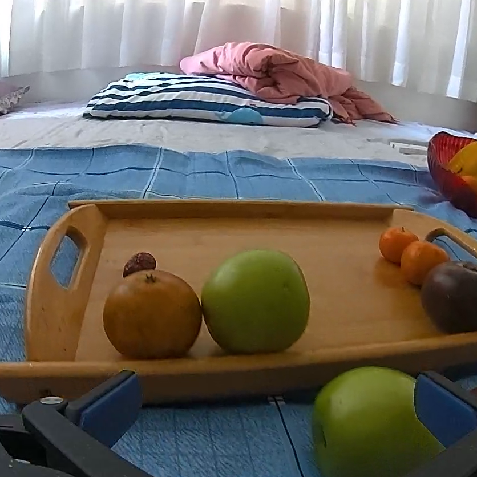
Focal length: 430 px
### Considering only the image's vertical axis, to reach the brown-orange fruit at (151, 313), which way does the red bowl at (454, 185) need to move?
down

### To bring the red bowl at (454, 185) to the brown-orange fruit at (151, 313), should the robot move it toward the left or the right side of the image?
left

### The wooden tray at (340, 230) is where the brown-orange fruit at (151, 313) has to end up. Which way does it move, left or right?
right

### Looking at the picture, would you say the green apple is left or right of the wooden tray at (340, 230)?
left

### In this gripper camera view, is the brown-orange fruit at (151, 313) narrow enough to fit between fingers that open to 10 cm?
yes

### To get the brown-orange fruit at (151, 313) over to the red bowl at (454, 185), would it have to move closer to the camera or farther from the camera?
farther

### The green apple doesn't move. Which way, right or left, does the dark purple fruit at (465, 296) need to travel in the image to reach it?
left

